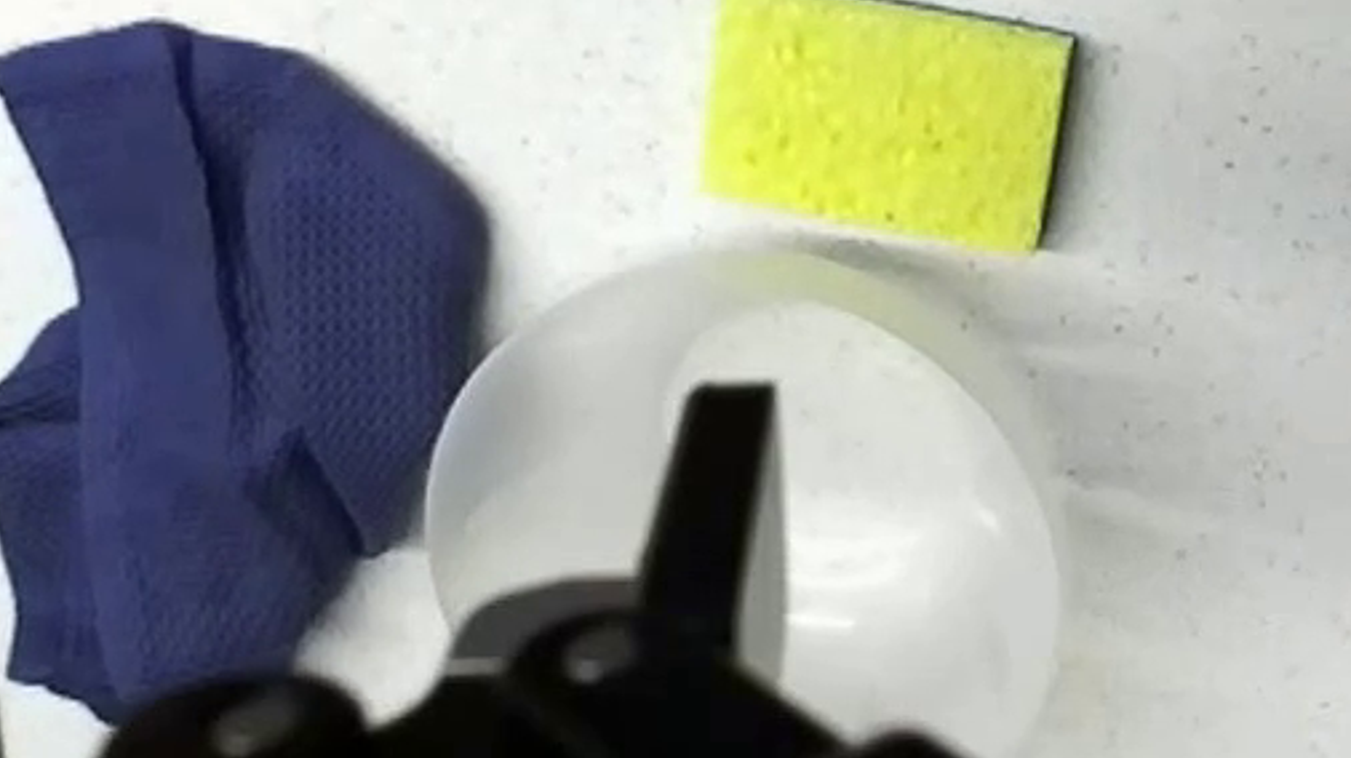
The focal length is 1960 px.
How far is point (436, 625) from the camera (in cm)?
71.9
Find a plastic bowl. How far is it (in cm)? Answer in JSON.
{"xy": [917, 527], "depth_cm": 67.3}
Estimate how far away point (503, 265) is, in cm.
66.6
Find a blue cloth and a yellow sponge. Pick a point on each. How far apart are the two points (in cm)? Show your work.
Blue cloth: at (206, 428), depth ≈ 65.2 cm
Yellow sponge: at (882, 100), depth ≈ 61.1 cm
Gap in the image plane ≈ 25.0 cm
Depth gap = 65.2 - 61.1 = 4.1 cm
Straight-line distance = sqrt(gap in the image plane^2 + depth gap^2) = sqrt(25.0^2 + 4.1^2) = 25.3 cm
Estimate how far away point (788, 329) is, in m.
0.655
